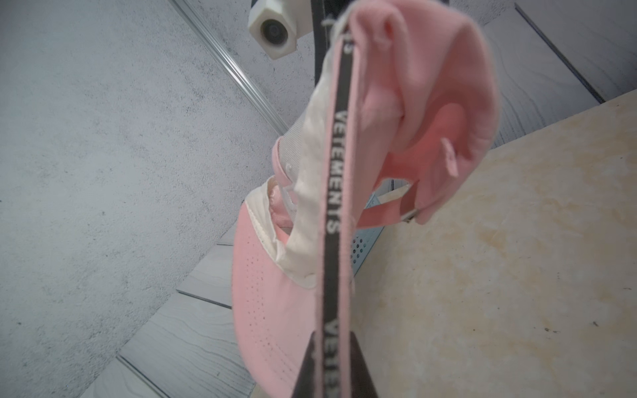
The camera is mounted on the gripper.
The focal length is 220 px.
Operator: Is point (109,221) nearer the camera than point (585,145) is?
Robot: no
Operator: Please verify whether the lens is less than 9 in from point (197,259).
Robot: no
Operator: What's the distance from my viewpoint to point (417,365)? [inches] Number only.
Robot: 11.1
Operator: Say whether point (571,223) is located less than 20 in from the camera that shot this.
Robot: yes
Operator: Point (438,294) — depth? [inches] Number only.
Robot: 13.1
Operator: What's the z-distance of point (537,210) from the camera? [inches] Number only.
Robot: 12.8
